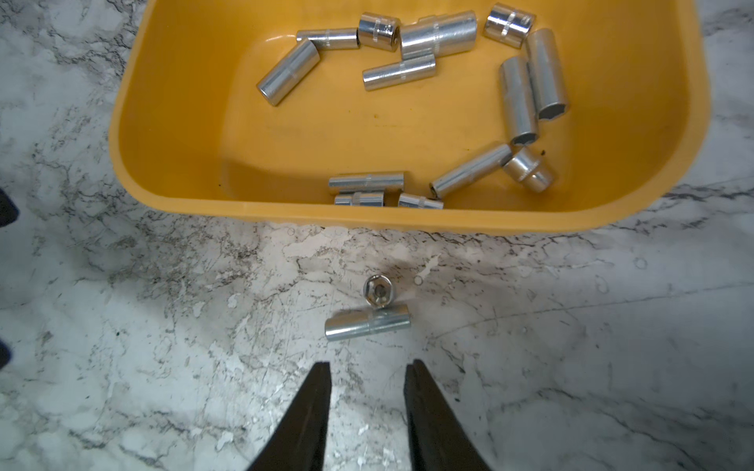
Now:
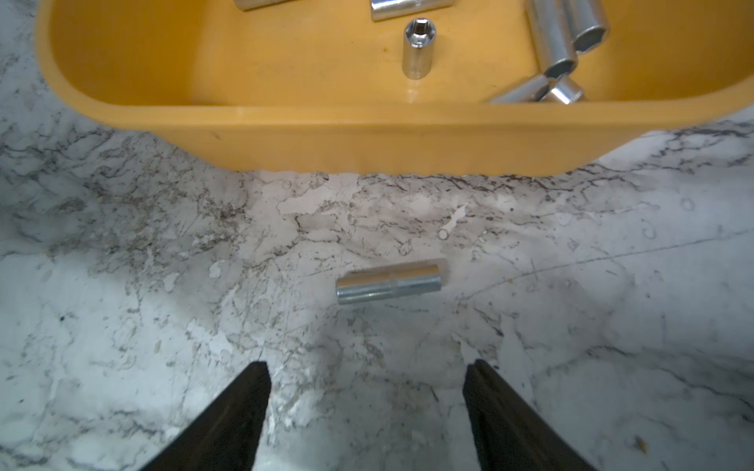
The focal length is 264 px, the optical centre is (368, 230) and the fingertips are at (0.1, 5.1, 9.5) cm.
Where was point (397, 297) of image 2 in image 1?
[376, 334]
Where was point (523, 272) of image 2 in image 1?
[485, 318]
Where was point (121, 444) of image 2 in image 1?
[158, 437]
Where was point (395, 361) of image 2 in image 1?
[372, 388]
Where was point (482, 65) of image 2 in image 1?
[458, 130]
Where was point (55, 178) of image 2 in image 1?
[115, 219]
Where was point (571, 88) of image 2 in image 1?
[529, 158]
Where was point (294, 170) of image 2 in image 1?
[296, 223]
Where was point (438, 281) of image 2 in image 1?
[410, 323]
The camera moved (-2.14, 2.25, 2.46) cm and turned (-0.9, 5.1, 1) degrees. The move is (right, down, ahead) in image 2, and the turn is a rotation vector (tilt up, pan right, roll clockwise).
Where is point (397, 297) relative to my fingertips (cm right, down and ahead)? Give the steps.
Match in image 1: (376, 334)
Lens distortion: small
Without the rotation = (376, 334) rotated by (0.9, -5.1, -1) degrees = (354, 329)
Shift in x = 354 - 397 = -43 px
Pixels from centre = 354 - 368 = -14 px
Depth = (focal length · move right - pixels from centre · move ahead) / shift = (264 · (-2.14) - (-14) · 2.46) / (-43) = (-564.96 - (-34.44)) / (-43) = -530.52 / (-43) = 12.3 cm
Right of the camera ≈ 1.4 cm
Down from the camera ≈ 2.9 cm
Offset = (right, down, depth) - fingertips = (1.4, 2.9, 12.3) - (0.1, 5.1, 9.5) = (1.3, -2.2, 2.8) cm
Would closing now pinch that exact spot? no
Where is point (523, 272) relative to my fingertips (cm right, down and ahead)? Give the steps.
Match in image 1: (485, 318)
Lens distortion: small
Without the rotation = (485, 318) rotated by (0.9, -5.1, -1) degrees = (459, 309)
Shift in x = 459 - 523 = -64 px
Pixels from centre = 459 - 368 = 91 px
Depth = (focal length · move right - pixels from centre · move ahead) / shift = (264 · (-2.14) - 91 · 2.46) / (-64) = (-564.96 - 223.86) / (-64) = -788.82 / (-64) = 12.3 cm
Right of the camera = (x - centre x) · depth / focal length = (523 - 368) · 12.3 / 264 = 7.2 cm
Down from the camera = (y - centre y) · depth / focal length = (272 - 230) · 12.3 / 264 = 2.0 cm
Offset = (right, down, depth) - fingertips = (7.2, 2.0, 12.3) - (0.1, 5.1, 9.5) = (7.1, -3.1, 2.8) cm
Would closing now pinch that exact spot? no
